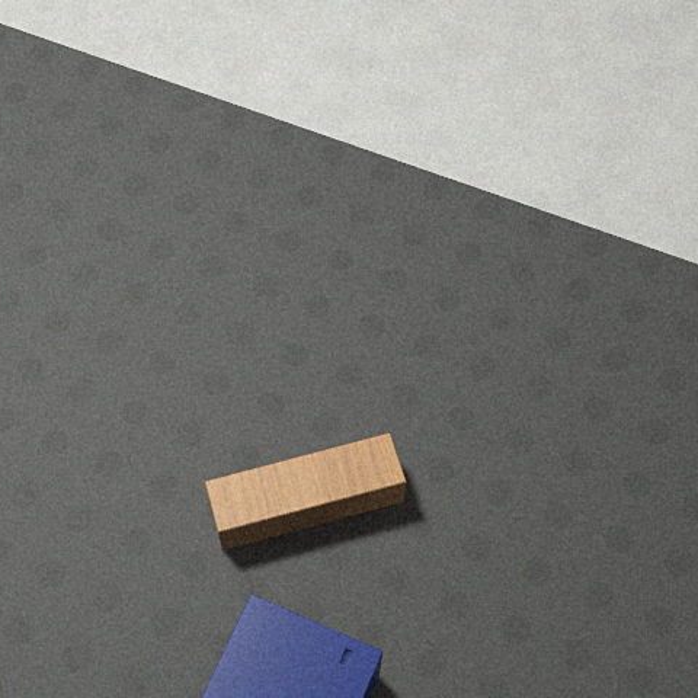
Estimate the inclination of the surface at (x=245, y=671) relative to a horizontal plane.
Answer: About 0 degrees.
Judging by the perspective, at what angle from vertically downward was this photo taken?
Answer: About 27 degrees.
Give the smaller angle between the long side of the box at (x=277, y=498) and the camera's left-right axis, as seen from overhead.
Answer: About 16 degrees.
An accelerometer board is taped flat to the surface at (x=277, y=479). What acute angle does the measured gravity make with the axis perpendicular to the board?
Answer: About 0 degrees.
